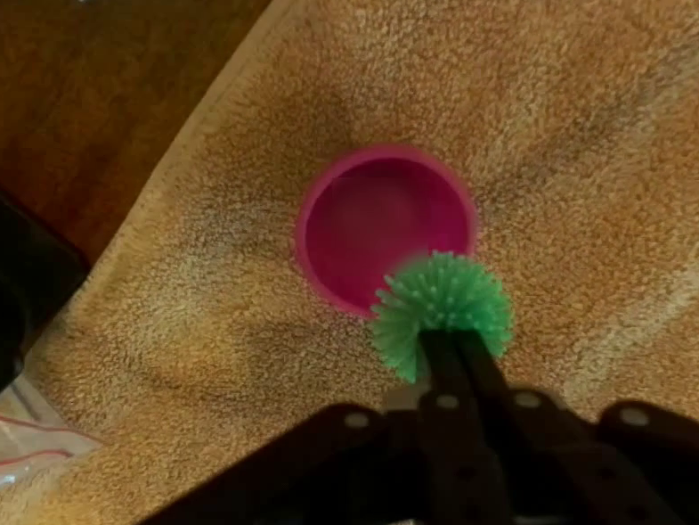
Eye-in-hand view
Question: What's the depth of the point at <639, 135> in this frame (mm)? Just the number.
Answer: 238

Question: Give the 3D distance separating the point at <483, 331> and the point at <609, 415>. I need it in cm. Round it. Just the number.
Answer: 5

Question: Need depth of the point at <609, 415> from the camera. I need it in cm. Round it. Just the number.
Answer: 12

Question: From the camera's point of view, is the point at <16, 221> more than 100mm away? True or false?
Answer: True

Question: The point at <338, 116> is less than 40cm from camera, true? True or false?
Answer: True

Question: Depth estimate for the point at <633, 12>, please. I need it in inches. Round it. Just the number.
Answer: 9

